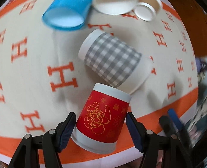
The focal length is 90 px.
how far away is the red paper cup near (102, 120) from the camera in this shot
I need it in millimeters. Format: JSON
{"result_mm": 90}
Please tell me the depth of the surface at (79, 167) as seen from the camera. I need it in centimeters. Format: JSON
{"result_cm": 15.5}
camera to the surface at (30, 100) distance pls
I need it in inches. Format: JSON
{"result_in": 5.2}
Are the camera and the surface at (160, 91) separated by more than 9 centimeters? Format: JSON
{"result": true}
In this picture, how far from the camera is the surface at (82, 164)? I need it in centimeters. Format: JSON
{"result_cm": 15.7}
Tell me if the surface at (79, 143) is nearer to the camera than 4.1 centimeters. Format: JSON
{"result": false}
